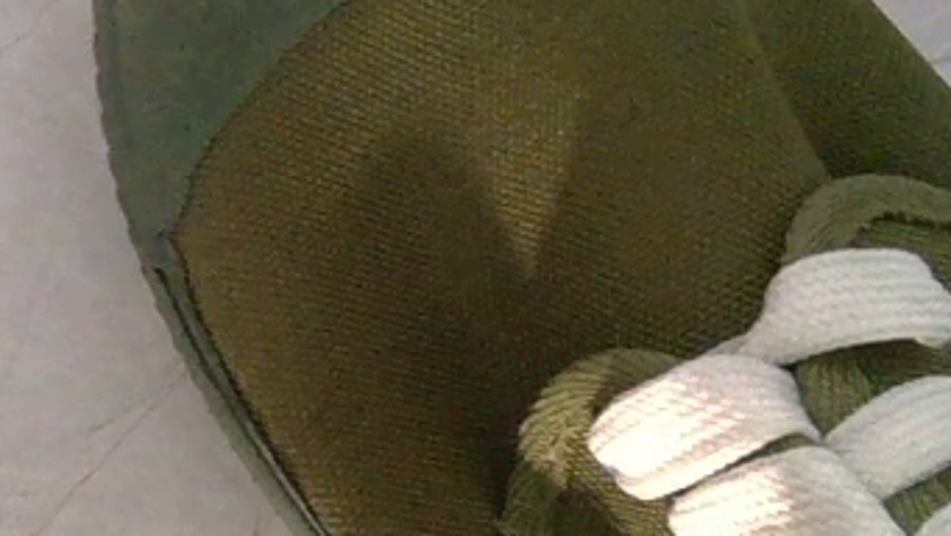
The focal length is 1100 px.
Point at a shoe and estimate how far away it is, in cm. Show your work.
Position in the image: (489, 85)
Edge pixels: (308, 527), (878, 9)
Apparent size = sqrt((878 - 308)^2 + (527 - 9)^2) = 770 px
Actual size: about 9.6 cm
Depth = focal length * actual size / apparent size = 1100 * 9.6 / 770 = 13.7 cm
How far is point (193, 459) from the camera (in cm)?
15.4
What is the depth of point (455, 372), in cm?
13.1
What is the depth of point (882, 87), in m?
0.131
